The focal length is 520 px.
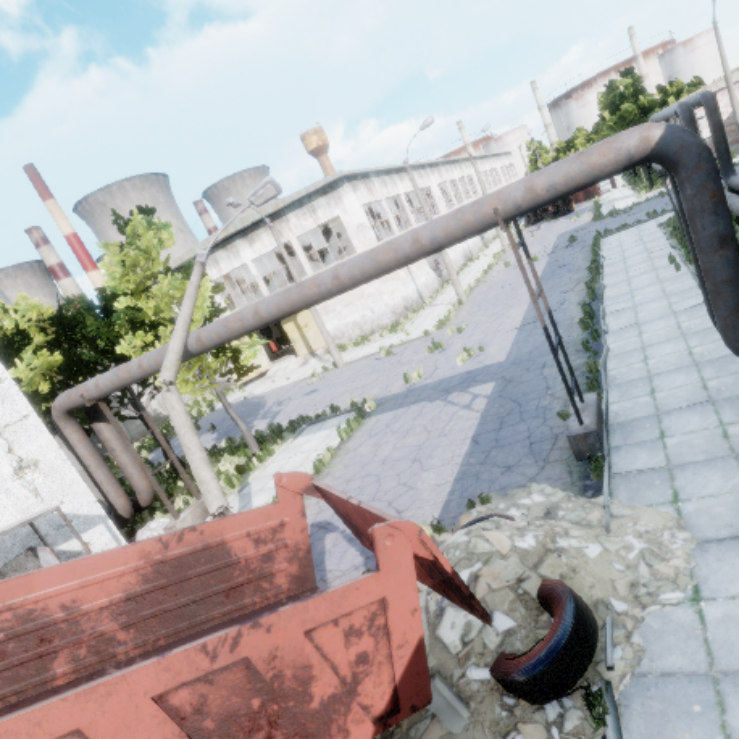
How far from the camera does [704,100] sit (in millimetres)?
23362

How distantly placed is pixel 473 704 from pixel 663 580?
2.93m

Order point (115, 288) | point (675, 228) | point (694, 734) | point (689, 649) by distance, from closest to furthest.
1. point (694, 734)
2. point (689, 649)
3. point (115, 288)
4. point (675, 228)

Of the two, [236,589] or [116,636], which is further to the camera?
[236,589]

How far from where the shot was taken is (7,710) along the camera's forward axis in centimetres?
586

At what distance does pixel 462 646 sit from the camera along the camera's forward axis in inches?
247

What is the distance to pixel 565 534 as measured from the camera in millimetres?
7244

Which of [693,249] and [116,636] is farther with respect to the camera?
[693,249]

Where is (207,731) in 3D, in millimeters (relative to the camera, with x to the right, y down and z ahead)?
(-1220, 2773, 4007)

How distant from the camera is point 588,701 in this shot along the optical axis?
5.06m

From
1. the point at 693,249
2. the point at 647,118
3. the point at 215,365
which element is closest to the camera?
the point at 693,249

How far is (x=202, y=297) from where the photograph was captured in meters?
18.8

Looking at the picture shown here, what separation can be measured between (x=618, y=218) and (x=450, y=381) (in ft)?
81.0

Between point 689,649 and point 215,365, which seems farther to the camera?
point 215,365

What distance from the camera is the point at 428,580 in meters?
6.03

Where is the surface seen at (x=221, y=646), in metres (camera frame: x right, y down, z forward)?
(-1.11, 2.13, 4.03)

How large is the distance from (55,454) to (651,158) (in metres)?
16.0

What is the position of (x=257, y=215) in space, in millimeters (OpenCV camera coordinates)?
(-7198, -10130, 35010)

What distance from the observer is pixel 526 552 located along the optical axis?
6.87 m

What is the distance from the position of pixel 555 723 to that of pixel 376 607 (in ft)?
8.84

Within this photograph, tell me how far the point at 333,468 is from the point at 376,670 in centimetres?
1117

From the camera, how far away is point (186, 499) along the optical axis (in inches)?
709

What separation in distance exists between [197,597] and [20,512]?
9.77 m
